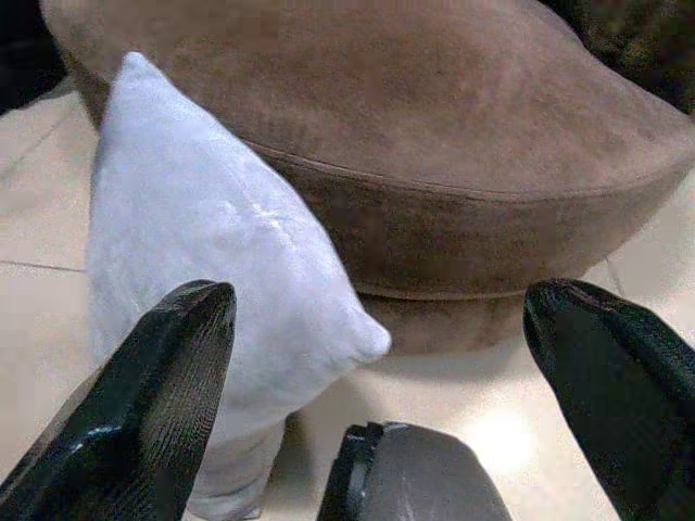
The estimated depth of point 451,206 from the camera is 14.1 in.
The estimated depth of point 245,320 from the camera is 9.6 in.
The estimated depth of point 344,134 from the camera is 13.4 in.
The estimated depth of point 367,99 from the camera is 13.6 in.
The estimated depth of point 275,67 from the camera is 14.1 in.
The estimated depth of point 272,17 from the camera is 15.3 in.
